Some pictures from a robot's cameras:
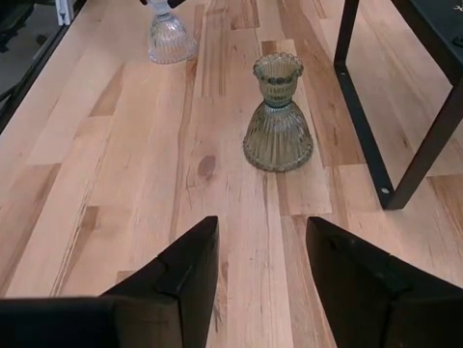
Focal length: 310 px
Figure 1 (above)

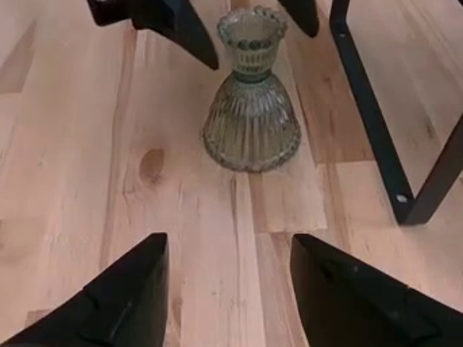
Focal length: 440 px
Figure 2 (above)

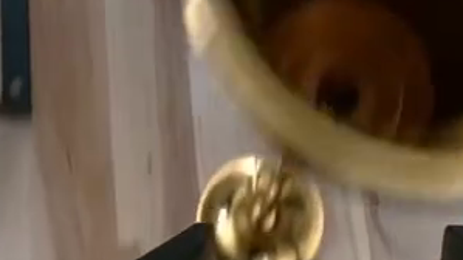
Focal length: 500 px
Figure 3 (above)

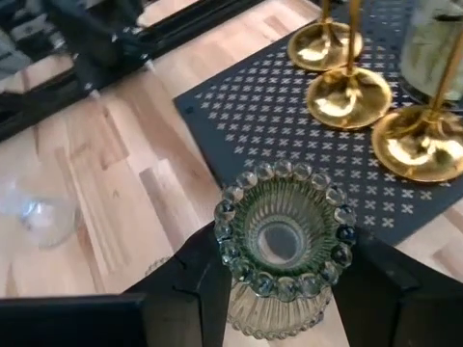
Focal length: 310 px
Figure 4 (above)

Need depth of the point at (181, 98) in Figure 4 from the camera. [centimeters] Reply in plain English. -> The point at (181, 98) in Figure 4 has a depth from the camera of 29.9 cm.
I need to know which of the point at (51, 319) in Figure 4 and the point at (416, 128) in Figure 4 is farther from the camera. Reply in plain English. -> Of the point at (51, 319) in Figure 4 and the point at (416, 128) in Figure 4, the more remote from the camera is the point at (416, 128) in Figure 4.
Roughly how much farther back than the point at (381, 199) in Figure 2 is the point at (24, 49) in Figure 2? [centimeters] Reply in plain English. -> The additional distance from the camera to the point at (24, 49) in Figure 2, beyond the point at (381, 199) in Figure 2, is 11.4 cm.
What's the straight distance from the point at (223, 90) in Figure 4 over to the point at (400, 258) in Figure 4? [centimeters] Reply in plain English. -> The point at (223, 90) in Figure 4 and the point at (400, 258) in Figure 4 sit about 24.6 cm from each other.
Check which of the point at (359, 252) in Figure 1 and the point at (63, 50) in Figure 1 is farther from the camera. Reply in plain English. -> Ranking the point at (359, 252) in Figure 1 and the point at (63, 50) in Figure 1 by depth, the farther comes out as the point at (63, 50) in Figure 1.
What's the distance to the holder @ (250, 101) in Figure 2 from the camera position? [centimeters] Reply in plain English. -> The depth of the holder @ (250, 101) in Figure 2 is 27.6 cm.
